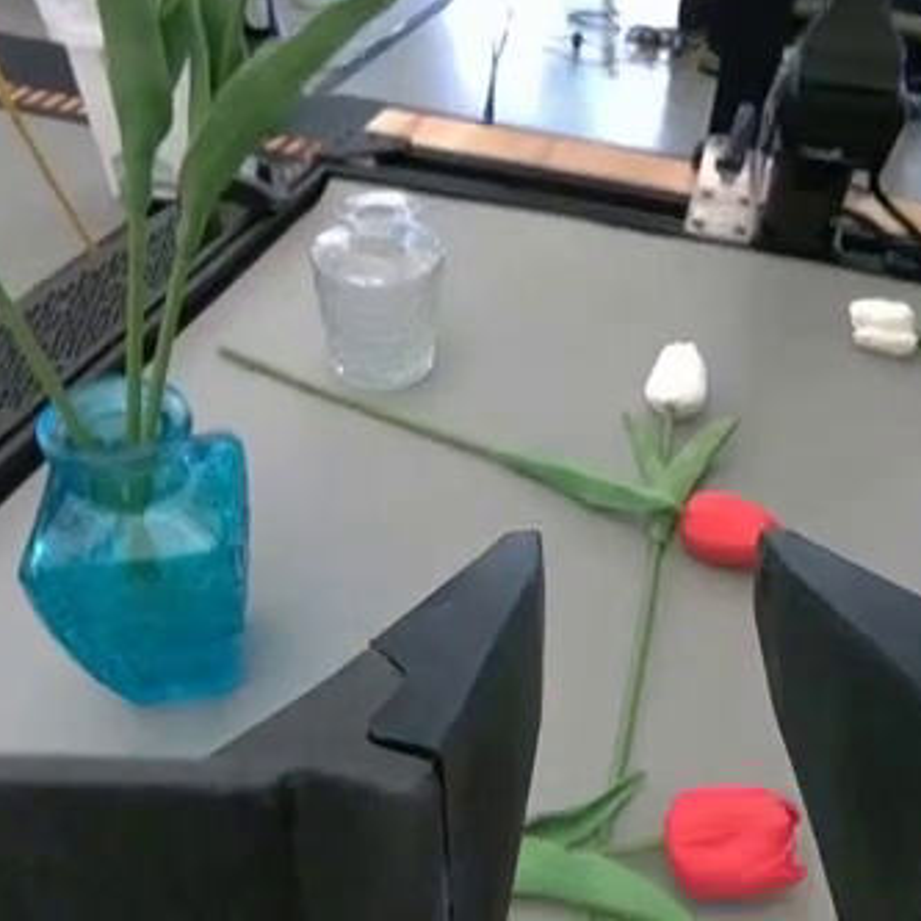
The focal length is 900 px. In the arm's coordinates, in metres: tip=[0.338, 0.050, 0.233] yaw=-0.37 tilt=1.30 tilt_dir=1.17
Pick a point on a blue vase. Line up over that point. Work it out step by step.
Blue vase: pixel (136, 557)
Spot straight below the gripper: below the image
Gap right in the image ≈ -0.139 m
Gap up in the image ≈ 0.133 m
Image right, in the arm's axes = (cos(yaw), sin(yaw)) = (cos(-0.37), sin(-0.37)) = (0.932, -0.362)
Image up, in the arm's axes = (-sin(yaw), cos(yaw)) = (0.362, 0.932)
Move = gap right · image right + gap up · image up = -0.139 · (0.932, -0.362) + 0.133 · (0.362, 0.932) = (-0.081, 0.174) m
Goal = tip + move = (0.338, 0.050) + (-0.081, 0.174) = (0.257, 0.224) m
Distance to move = √((-0.081)² + 0.174²) = 0.192 m
Lined up before moving (within 0.02 m)? 0.192 ≥ 0.02, so no
